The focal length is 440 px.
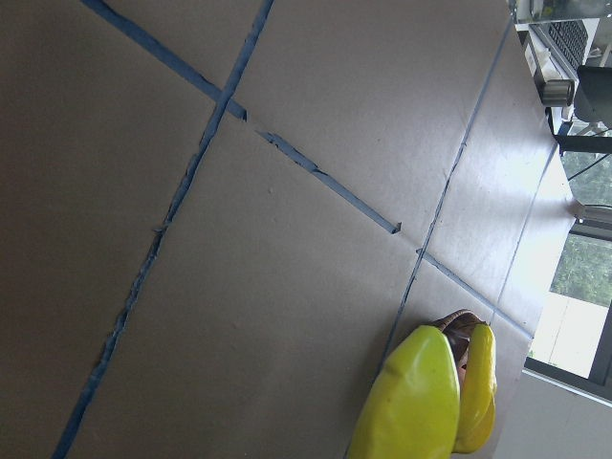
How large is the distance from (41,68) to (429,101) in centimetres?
44.4

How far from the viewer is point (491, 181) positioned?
76.6cm

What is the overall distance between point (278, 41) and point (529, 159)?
2.306 feet

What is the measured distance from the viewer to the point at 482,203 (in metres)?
0.758

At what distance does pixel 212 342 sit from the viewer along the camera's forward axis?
1.257 ft

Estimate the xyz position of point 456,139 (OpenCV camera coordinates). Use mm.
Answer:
(215, -133, 638)

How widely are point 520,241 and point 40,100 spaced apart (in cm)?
94.3

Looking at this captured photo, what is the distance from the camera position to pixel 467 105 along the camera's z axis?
0.641 m

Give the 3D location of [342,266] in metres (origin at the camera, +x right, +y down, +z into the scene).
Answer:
(0.041, 0.039, 0.501)

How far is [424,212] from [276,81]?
0.320 m

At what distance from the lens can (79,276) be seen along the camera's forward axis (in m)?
0.289

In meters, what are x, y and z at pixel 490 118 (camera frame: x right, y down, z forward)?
(0.292, -0.182, 0.709)

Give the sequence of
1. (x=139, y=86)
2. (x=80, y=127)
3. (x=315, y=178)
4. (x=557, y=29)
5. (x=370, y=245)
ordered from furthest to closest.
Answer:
(x=557, y=29) → (x=370, y=245) → (x=315, y=178) → (x=139, y=86) → (x=80, y=127)

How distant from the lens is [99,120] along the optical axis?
0.911 feet

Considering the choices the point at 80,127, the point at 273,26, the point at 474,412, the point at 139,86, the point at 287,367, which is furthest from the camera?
the point at 474,412

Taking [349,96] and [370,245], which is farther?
[370,245]

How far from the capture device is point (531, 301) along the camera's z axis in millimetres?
1122

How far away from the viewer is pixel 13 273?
260mm

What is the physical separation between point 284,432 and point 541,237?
86.4 cm

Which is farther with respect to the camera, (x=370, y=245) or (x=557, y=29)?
(x=557, y=29)

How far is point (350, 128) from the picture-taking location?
0.460 m

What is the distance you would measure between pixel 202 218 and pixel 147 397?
0.478ft
